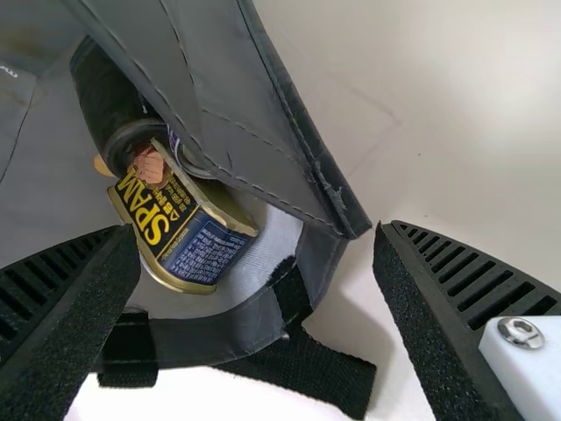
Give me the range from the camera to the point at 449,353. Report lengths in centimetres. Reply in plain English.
Roughly 6.6cm from the viewpoint.
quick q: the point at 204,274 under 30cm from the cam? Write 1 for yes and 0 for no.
1
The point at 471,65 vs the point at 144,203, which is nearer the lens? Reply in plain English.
The closer one is the point at 471,65.
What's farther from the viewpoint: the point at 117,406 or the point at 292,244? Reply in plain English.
The point at 117,406.
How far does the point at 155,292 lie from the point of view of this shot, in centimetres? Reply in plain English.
It's about 20.8cm away.
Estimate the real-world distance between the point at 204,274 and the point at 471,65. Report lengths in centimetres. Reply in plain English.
I'd say 18.1cm.
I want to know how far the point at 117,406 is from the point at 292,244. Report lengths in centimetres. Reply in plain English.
I'd say 18.3cm.
